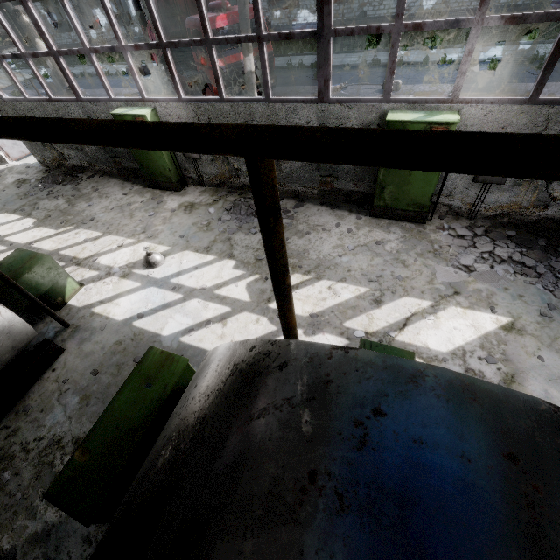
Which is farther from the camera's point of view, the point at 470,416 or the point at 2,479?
the point at 2,479

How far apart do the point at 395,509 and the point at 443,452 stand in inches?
10.4

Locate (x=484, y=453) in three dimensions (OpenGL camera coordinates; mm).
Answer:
(750, -638, -1028)

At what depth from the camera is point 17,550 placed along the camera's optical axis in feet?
12.9

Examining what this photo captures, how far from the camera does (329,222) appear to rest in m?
7.74

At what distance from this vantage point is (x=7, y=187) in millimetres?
11539

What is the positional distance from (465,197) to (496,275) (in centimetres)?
214

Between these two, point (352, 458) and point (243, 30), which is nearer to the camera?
point (352, 458)

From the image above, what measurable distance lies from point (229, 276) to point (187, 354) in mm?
2100

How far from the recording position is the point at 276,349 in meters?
1.58

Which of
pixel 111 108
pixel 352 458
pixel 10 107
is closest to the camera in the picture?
pixel 352 458

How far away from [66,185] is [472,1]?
2856cm

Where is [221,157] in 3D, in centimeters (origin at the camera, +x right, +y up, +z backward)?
(-179, 378, -860)

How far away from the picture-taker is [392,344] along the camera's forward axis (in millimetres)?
5262

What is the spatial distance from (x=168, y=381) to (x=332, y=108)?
6.64 m

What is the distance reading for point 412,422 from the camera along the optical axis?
1.12 metres

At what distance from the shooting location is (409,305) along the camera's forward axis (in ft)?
18.9

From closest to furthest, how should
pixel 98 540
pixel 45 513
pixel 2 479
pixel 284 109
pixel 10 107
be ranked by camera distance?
pixel 98 540 < pixel 45 513 < pixel 2 479 < pixel 284 109 < pixel 10 107

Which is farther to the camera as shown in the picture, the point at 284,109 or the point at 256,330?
the point at 284,109

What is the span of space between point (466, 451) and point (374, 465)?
34cm

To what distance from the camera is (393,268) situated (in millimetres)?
6441

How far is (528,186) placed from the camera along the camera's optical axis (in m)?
6.23

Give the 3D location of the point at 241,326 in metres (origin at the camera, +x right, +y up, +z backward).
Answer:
(-0.82, -0.99, -5.90)
